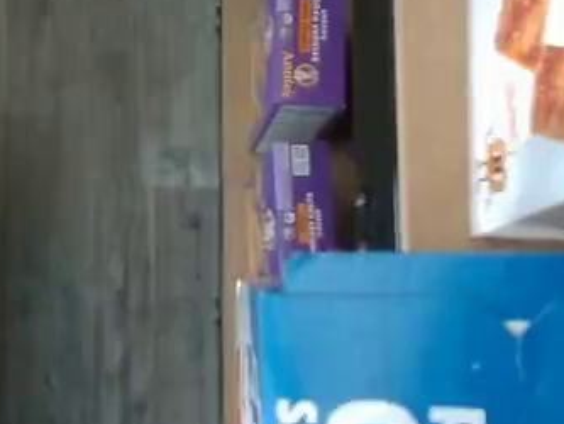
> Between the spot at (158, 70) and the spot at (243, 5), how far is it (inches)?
About 4.7 in.
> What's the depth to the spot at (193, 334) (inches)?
Maybe 41.8 in.
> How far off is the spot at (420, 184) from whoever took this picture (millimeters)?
363 mm, roughly.
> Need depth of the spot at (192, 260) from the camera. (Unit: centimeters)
Roughly 107.3 cm.
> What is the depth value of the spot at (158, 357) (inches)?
It's roughly 41.4 in from the lens.
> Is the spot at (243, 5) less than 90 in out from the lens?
Yes.
